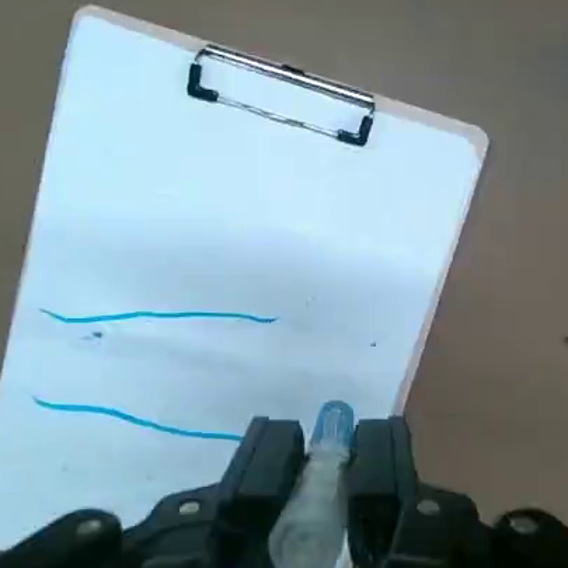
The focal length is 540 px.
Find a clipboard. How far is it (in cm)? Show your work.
Location: (248, 219)
Edges: (21, 274), (407, 392)
Apparent size = sqrt((407 - 21)^2 + (392 - 274)^2) = 404 px
Physical size: about 22.1 cm
Distance from the camera = focal length * physical size / apparent size = 540 * 22.1 / 404 = 29.5 cm
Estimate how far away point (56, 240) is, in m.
0.285
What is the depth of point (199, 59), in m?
0.275
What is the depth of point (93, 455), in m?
0.306
